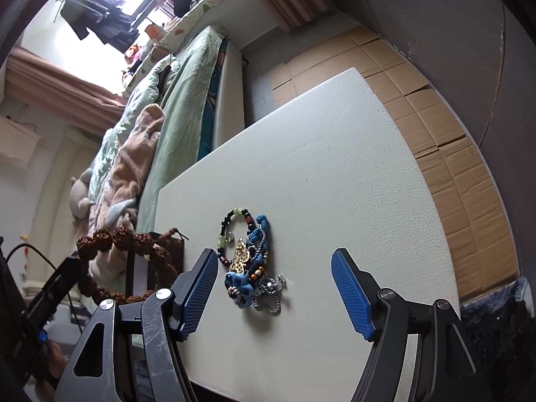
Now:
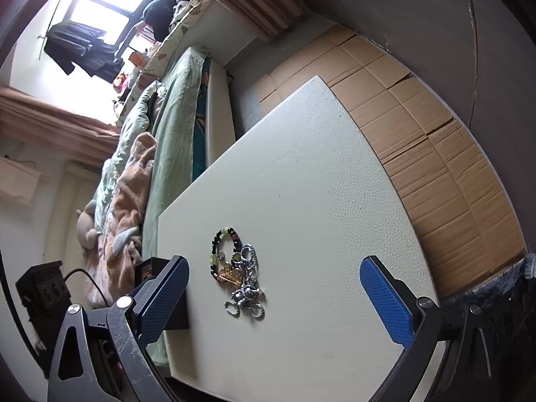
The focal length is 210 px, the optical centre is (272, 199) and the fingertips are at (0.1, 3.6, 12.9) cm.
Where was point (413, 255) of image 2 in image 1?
[442, 255]
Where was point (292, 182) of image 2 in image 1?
[319, 169]
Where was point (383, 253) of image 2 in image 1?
[414, 251]
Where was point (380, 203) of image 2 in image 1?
[414, 200]
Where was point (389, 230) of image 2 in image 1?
[422, 228]
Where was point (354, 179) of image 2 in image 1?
[389, 174]
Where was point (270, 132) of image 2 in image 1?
[295, 117]
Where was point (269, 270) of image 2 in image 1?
[285, 258]
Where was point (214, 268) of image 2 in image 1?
[221, 251]
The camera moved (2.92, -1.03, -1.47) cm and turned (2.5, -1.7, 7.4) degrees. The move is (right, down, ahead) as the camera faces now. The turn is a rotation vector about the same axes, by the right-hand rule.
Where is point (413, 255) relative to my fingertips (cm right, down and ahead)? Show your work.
Match in image 1: (442, 255)
Lens distortion: too large to triangulate
Depth ≈ 11.6 cm
Right of the camera ≈ 9.7 cm
Down from the camera ≈ 3.8 cm
Offset = (right, down, depth) − fingertips = (9.7, 3.8, 11.6) − (0.1, 3.6, 12.9) = (9.6, 0.2, -1.3) cm
Is that point where the fingertips would close? no
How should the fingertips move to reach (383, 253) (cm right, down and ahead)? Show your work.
Match in image 1: (414, 251)
Lens distortion: too large to triangulate
Depth ≈ 13.2 cm
Right of the camera ≈ 8.0 cm
Down from the camera ≈ 3.9 cm
Offset = (right, down, depth) − fingertips = (8.0, 3.9, 13.2) − (0.1, 3.6, 12.9) = (7.9, 0.3, 0.3) cm
Is that point where the fingertips would close? no
